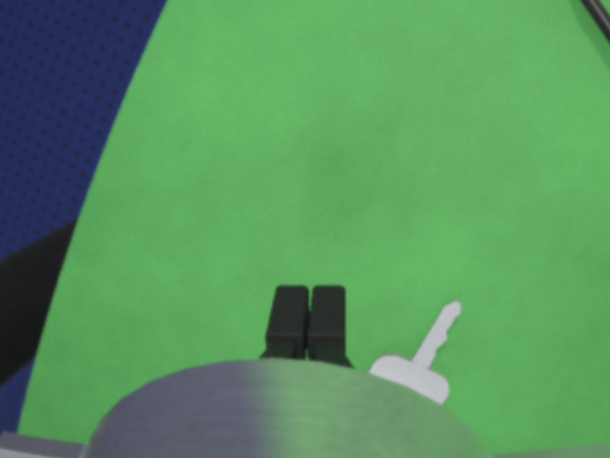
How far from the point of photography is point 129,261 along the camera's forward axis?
195 millimetres

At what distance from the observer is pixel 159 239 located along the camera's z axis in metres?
0.190

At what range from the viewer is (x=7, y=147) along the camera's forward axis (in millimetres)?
985

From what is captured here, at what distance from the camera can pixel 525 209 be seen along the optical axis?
0.530ft

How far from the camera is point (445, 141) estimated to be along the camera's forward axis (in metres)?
0.160

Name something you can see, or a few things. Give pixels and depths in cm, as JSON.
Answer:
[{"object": "key", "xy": [421, 360], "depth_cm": 18.1}]

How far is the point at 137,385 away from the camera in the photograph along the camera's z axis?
0.212 metres

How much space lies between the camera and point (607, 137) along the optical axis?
0.491ft

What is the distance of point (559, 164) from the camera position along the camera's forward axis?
15.5 cm
